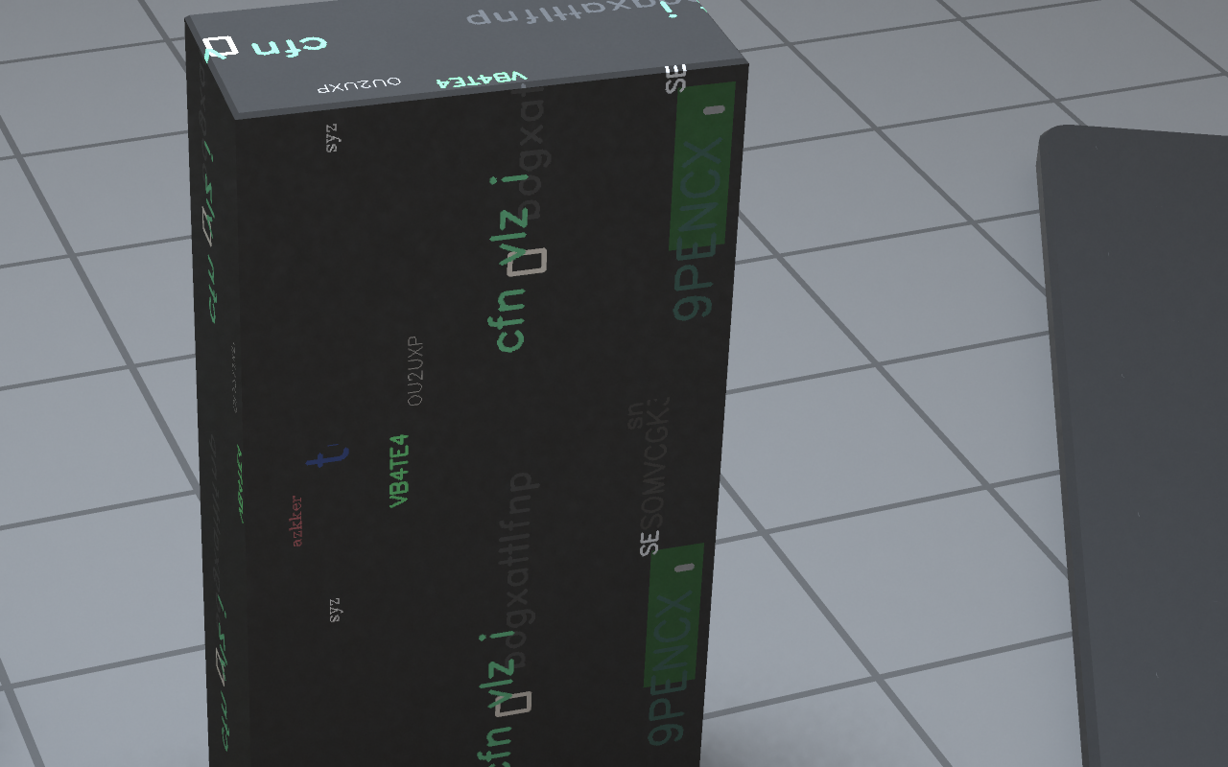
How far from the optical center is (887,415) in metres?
0.779

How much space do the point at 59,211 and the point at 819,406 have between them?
21.8cm

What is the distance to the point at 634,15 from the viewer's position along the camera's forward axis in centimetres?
56.0

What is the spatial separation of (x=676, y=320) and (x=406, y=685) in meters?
0.088

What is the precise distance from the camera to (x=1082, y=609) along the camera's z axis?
27.29 inches

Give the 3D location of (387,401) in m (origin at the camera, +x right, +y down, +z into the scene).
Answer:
(-0.040, 0.003, 0.560)

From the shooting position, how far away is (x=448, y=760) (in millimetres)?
607

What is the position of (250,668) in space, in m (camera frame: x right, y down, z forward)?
(-0.067, 0.053, 0.580)

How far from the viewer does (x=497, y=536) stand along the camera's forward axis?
58.3 cm

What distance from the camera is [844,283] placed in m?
0.835

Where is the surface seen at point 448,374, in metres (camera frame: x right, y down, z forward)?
(-0.029, -0.002, 0.561)

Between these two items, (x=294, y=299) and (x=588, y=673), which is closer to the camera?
(x=294, y=299)

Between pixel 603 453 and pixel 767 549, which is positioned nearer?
pixel 603 453

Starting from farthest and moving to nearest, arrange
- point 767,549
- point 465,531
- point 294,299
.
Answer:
point 767,549 → point 465,531 → point 294,299

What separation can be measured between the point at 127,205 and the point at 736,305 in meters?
0.169

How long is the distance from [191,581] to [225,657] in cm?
10.7

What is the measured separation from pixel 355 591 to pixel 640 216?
88 millimetres

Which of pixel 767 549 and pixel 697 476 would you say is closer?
pixel 697 476

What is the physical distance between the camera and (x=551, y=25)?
1.822 feet

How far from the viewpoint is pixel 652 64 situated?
54.4 centimetres

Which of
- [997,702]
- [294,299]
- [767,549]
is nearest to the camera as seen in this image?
[294,299]

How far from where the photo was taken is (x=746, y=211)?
34.12 inches

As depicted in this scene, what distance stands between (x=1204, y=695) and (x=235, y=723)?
20.7cm
